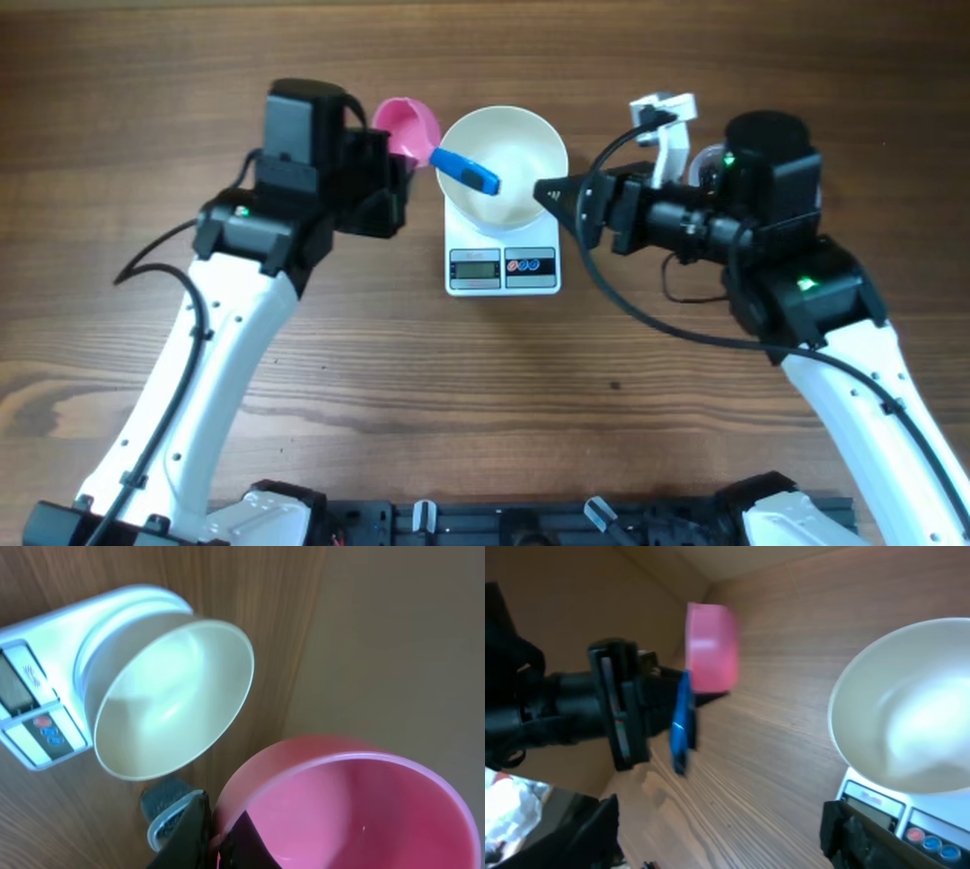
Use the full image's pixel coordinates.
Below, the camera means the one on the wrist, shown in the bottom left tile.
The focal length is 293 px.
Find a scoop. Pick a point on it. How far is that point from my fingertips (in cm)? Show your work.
Where the fingertips would meet: pixel (214, 811), depth ≈ 9.5 cm
Scoop: pixel (352, 806), depth ≈ 10.7 cm
Forward = object depth - fingertip depth = 10.7 - 9.5 = 1.2 cm
Right of the fingertips ≈ 5.1 cm
Down from the fingertips ≈ 0.3 cm
Straight-line distance = √(forward² + right² + down²) = √(1.2² + 5.1² + 0.3²) = 5.2 cm
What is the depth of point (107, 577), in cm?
25.3
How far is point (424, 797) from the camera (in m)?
0.088
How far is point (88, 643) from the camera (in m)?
0.241
